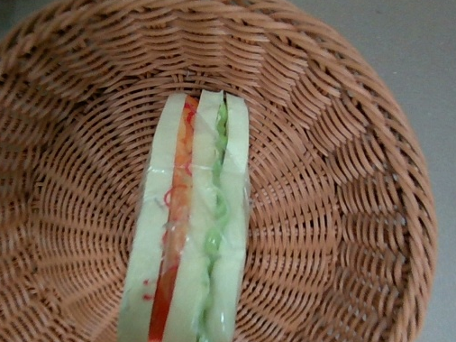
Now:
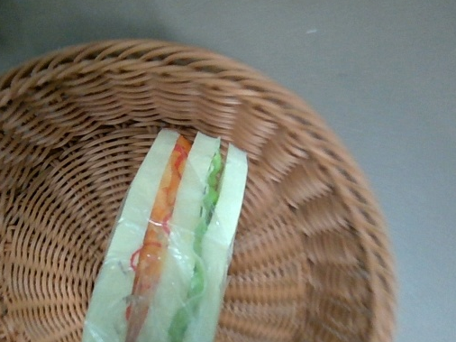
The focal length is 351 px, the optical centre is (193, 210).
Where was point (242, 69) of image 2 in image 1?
[273, 1]
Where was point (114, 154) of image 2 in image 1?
[138, 106]
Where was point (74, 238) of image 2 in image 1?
[100, 194]
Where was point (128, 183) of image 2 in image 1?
[152, 136]
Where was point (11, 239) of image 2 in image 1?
[38, 196]
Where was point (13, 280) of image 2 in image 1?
[42, 237]
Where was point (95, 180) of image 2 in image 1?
[120, 133]
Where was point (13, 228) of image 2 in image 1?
[40, 185]
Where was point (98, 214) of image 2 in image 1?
[124, 168]
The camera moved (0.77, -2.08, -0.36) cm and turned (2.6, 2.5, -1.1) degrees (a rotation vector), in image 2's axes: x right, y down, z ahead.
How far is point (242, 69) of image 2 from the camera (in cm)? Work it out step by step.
Same point in image 1: (273, 1)
Lens distortion: small
Without the rotation = (273, 1) rotated by (-2.6, -2.5, 1.1) degrees = (259, 25)
Parallax in y = 25 − 69 = -44 px
Pixels from centre = 25 − 210 = -185 px
Depth = (focal length × move down − pixels from centre × move ahead) ÷ parallax = (351 × (-2.08) − (-185) × (-0.36)) ÷ (-44) = (-730.08 − 66.6) ÷ (-44) = -796.68 ÷ (-44) = 18.1 cm
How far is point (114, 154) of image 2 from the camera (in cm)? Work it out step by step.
Same point in image 1: (138, 106)
Lens distortion: small
Without the rotation = (138, 106) rotated by (-2.6, -2.5, 1.1) degrees = (125, 121)
Parallax in y = 121 − 154 = -33 px
Pixels from centre = 121 − 210 = -89 px
Depth = (focal length × move down − pixels from centre × move ahead) ÷ parallax = (351 × (-2.08) − (-89) × (-0.36)) ÷ (-33) = (-730.08 − 32.04) ÷ (-33) = -762.12 ÷ (-33) = 23.1 cm
